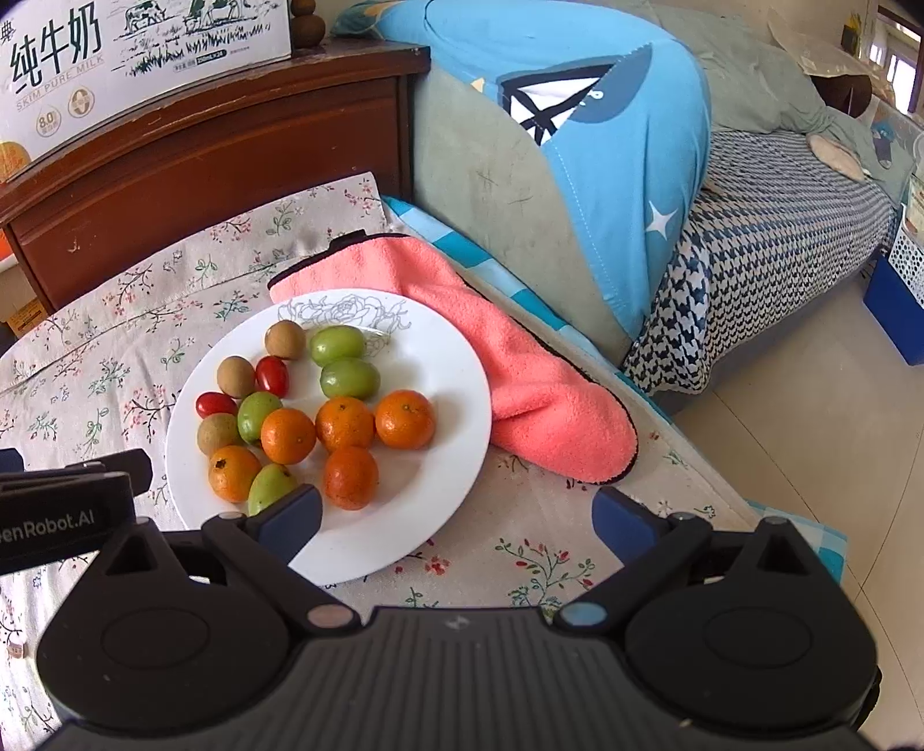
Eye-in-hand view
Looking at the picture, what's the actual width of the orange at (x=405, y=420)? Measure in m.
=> 0.032 metres
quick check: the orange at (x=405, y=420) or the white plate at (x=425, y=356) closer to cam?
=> the orange
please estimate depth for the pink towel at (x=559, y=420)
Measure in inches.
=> 9.0 inches
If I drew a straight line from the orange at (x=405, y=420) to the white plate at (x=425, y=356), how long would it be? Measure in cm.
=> 6.3 centimetres
